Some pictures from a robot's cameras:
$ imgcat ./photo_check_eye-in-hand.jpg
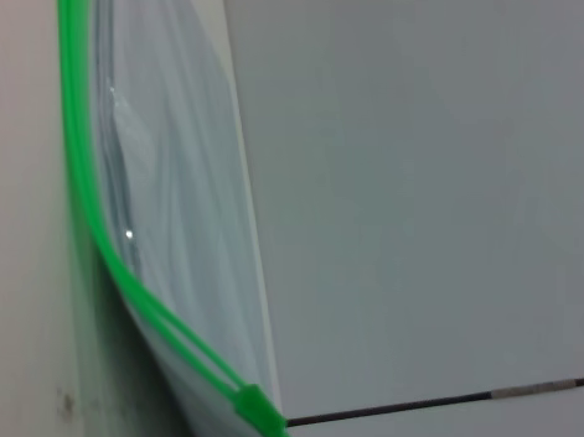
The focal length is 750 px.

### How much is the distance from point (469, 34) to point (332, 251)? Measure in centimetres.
16.1 cm.

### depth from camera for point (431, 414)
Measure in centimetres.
41.7 cm.

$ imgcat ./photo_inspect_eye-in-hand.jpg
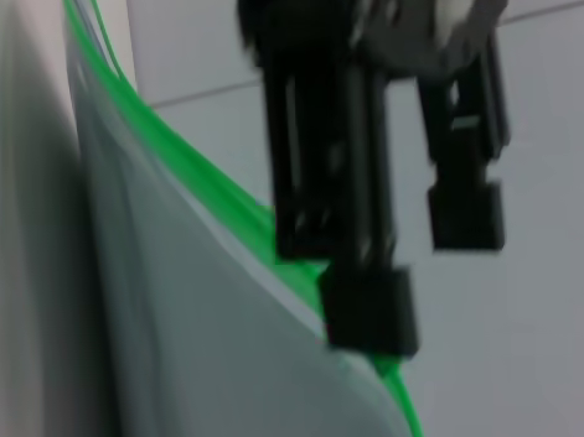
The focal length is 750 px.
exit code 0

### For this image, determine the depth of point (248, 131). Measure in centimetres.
52.6 cm.

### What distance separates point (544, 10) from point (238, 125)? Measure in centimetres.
22.8 cm.

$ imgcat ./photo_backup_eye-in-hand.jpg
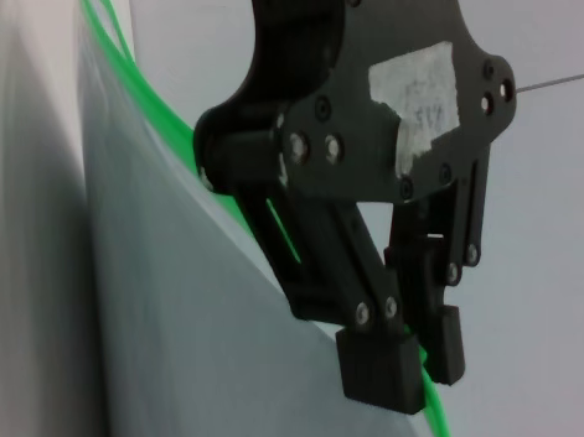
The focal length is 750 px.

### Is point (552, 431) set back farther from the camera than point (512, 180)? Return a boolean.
False

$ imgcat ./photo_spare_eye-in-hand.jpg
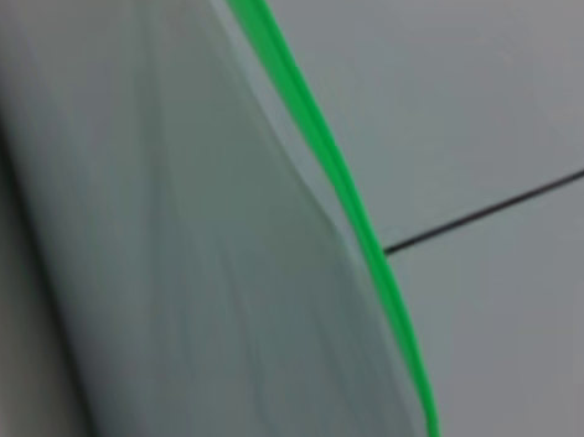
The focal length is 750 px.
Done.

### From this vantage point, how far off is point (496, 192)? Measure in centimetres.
40.2 cm.

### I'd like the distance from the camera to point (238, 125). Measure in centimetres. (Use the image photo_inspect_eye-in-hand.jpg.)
52.9 cm.

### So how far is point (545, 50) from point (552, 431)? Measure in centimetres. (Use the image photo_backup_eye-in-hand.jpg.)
27.7 cm.

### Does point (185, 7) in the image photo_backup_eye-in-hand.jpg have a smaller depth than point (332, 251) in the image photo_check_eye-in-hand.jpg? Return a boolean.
False

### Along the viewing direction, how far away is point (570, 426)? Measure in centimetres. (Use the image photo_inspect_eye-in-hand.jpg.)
41.1 cm.

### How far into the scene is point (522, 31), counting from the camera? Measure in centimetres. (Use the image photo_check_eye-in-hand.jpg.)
46.8 cm.

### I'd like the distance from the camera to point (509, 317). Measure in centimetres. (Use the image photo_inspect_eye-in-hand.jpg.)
44.3 cm.

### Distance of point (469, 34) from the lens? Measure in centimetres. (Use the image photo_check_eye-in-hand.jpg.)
47.4 cm.

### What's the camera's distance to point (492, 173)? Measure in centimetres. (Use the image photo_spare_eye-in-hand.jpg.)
40.5 cm.

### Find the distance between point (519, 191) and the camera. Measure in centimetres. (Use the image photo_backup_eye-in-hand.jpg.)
50.9 cm.

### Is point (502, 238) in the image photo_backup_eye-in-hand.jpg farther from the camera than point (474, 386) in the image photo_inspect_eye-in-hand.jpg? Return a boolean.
True

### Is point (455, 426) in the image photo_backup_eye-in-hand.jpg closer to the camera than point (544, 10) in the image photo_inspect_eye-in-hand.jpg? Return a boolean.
True

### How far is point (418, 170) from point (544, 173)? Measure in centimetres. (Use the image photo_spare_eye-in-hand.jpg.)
6.5 cm.

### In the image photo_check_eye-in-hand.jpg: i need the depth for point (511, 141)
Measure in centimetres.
44.9 cm.

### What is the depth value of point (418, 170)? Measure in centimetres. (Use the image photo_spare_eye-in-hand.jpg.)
40.8 cm.

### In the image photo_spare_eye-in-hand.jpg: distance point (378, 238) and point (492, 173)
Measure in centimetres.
7.0 cm.

